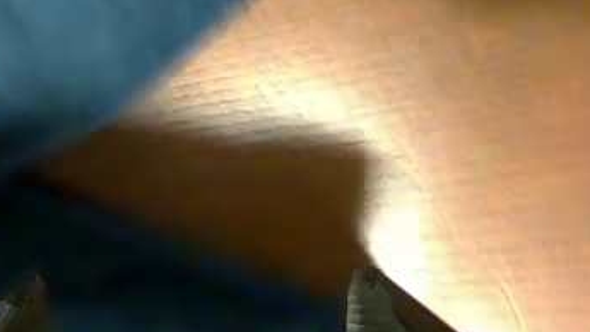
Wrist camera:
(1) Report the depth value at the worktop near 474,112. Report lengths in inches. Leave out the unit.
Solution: 6.3
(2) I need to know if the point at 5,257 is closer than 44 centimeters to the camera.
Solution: Yes
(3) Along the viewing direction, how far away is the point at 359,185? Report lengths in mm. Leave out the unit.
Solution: 174
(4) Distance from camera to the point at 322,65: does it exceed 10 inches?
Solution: No
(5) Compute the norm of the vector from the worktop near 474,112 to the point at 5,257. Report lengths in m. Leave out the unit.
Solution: 0.166
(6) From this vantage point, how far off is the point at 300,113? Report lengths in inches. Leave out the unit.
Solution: 6.6
